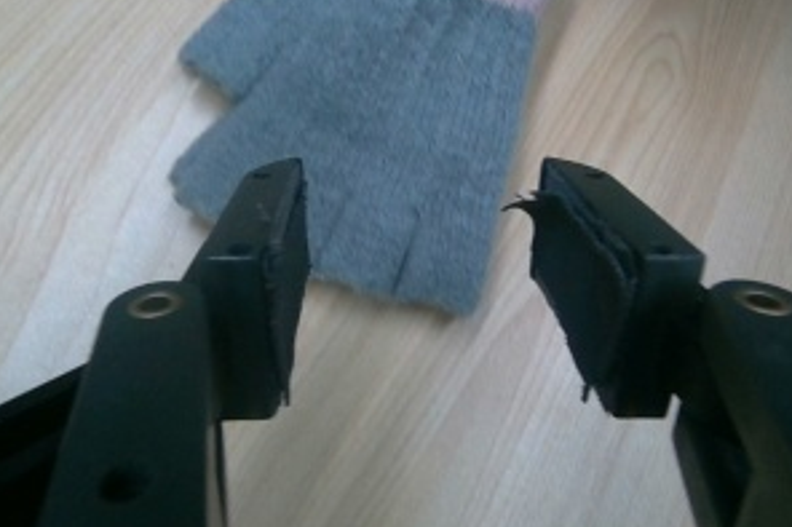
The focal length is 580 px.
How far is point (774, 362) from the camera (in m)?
0.062
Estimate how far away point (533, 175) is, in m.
0.193
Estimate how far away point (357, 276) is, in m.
0.161
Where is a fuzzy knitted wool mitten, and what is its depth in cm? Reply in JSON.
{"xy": [365, 52], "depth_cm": 17.4}
